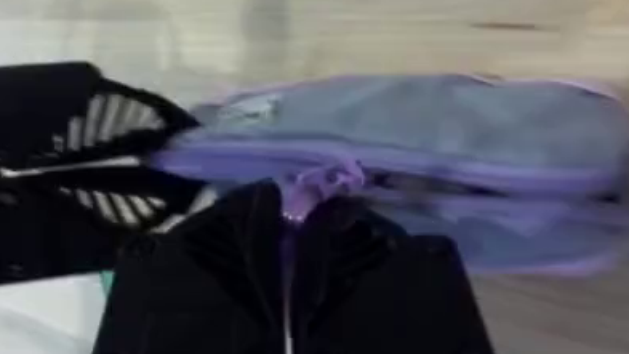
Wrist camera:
<question>What's the range from the camera to point [68, 265]? Use a full sentence.</question>
<answer>The depth of point [68, 265] is 237 millimetres.</answer>
<question>What's the distance to point [258, 80] from the camera position? Use a full sentence.</question>
<answer>The camera is separated from point [258, 80] by 340 millimetres.</answer>
<question>please estimate depth for point [613, 233]
Use a full sentence.</question>
<answer>From the look of it, point [613, 233] is 231 millimetres from the camera.</answer>
